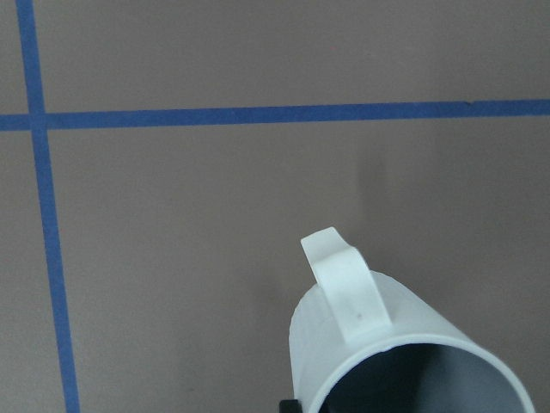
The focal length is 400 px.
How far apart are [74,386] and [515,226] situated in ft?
1.024

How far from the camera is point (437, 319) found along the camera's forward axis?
18.3cm

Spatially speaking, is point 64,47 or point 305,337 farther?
point 64,47

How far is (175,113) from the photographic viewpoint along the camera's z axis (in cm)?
24.6

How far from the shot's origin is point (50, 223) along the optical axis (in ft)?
0.841

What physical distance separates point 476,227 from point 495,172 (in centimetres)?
3.6

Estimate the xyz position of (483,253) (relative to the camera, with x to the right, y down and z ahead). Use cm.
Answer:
(13.5, 2.9, 25.9)

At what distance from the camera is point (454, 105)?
245 millimetres

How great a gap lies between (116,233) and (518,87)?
0.877 ft

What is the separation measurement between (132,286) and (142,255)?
0.073 ft

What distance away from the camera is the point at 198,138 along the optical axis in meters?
0.248

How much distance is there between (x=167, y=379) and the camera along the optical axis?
0.272 metres

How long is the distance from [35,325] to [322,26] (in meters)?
0.267

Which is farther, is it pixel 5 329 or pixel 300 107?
pixel 5 329

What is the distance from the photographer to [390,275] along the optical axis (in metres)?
0.261

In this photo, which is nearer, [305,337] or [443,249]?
[305,337]

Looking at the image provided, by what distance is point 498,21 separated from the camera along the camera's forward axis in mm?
239

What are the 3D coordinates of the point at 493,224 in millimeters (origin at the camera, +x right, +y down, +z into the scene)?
(140, 10, 256)

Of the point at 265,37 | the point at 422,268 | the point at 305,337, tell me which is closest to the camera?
the point at 305,337

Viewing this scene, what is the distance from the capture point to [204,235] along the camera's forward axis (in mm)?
257

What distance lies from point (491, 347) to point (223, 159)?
21.7cm

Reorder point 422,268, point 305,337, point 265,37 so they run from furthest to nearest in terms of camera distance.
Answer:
point 422,268, point 265,37, point 305,337

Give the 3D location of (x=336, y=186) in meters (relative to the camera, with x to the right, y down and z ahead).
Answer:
(0.039, -0.014, 0.253)
